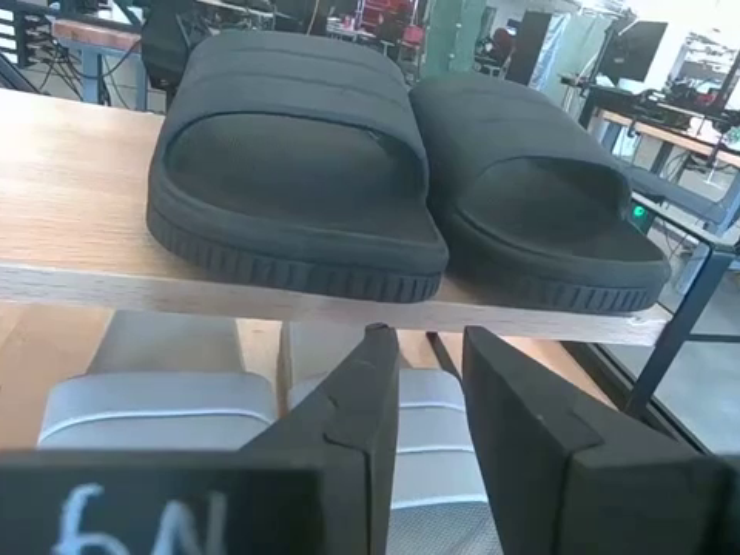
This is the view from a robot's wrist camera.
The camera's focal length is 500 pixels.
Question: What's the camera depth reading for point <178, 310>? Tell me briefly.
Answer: Along the camera's viewing axis, point <178, 310> is 14.6 cm out.

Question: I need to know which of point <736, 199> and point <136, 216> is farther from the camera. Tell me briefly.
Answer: Between point <736, 199> and point <136, 216>, the one lying at greater depth is point <736, 199>.

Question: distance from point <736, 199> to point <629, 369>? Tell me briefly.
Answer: Straight-line distance, point <736, 199> to point <629, 369>: 233.7 cm.

